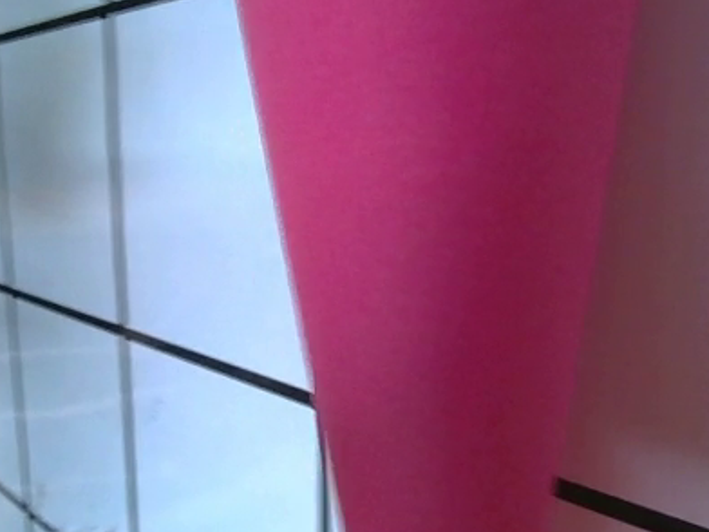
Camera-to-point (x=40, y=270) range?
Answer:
The camera depth at point (x=40, y=270) is 11.2 inches.
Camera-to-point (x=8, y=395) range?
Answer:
The camera depth at point (x=8, y=395) is 12.9 inches.
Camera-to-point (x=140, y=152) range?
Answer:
The camera depth at point (x=140, y=152) is 8.7 inches.
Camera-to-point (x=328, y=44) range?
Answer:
The camera depth at point (x=328, y=44) is 2.2 inches.
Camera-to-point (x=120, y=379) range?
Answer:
The camera depth at point (x=120, y=379) is 9.7 inches.
